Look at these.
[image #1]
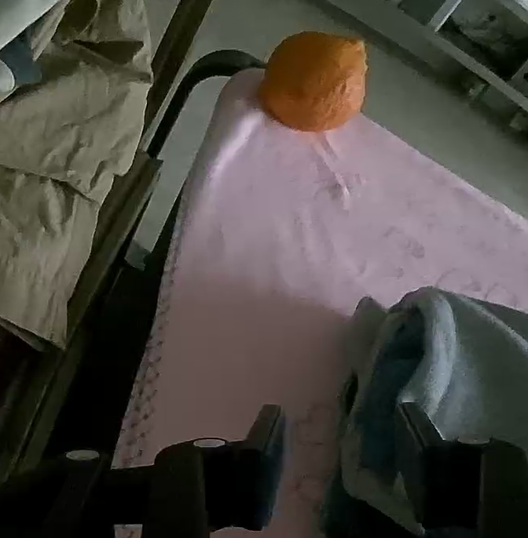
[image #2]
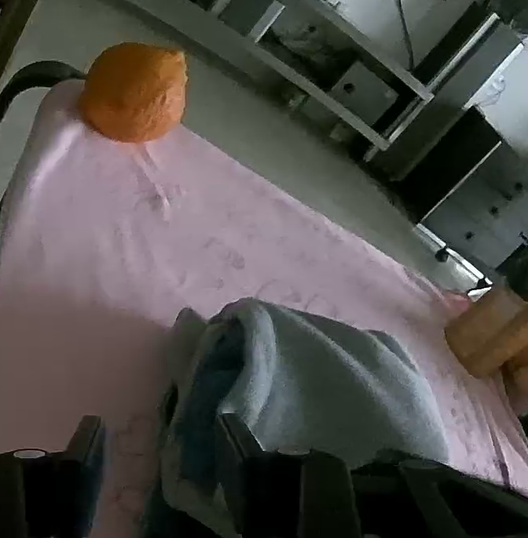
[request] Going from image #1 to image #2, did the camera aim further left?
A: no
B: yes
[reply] A
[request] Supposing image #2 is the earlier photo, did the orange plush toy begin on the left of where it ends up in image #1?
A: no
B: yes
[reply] B
